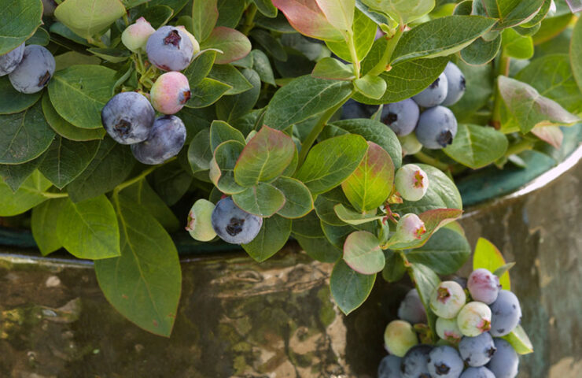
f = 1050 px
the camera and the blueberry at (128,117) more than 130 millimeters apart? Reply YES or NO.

YES

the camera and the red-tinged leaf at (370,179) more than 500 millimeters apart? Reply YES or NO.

NO

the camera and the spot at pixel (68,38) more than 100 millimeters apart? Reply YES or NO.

YES

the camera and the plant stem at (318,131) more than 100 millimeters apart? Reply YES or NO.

YES

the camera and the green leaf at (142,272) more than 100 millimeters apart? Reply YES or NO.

YES

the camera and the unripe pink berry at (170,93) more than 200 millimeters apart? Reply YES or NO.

YES

